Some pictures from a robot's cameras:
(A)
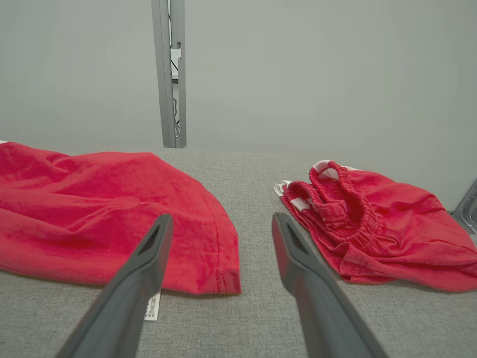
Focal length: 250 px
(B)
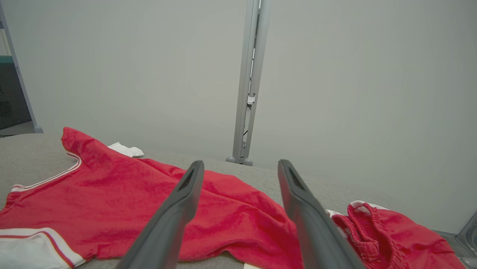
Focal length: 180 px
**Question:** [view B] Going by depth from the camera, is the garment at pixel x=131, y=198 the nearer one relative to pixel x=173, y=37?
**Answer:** yep

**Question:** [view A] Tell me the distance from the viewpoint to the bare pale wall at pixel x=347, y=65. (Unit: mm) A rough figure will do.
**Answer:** I'd say 652 millimetres.

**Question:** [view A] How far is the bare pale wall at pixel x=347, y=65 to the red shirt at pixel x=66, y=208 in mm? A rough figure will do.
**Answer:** Around 688 millimetres, point to point.

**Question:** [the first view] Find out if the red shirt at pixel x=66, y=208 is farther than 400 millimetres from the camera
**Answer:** nope

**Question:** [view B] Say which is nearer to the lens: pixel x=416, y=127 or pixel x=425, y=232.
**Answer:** Pixel x=425, y=232 sits closer.

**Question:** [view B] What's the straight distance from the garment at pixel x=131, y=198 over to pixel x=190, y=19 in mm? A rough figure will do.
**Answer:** roughly 598 millimetres

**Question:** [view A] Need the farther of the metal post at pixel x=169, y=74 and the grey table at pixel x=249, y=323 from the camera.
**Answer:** The metal post sits farther back.

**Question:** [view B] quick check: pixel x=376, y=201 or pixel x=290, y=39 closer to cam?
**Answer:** Pixel x=376, y=201.

